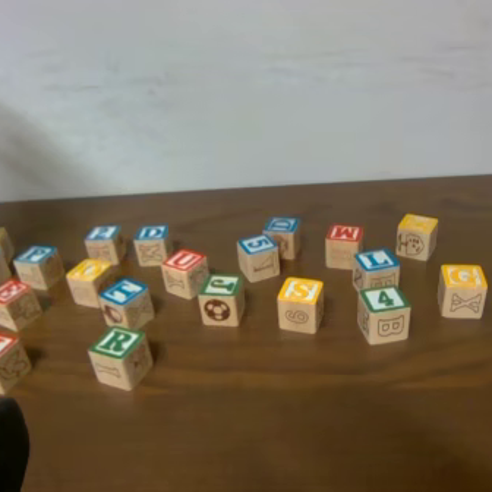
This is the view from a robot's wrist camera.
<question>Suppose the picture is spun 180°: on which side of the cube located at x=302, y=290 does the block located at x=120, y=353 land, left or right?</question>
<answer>right</answer>
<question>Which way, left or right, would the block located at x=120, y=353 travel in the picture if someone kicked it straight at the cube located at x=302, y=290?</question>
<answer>right</answer>
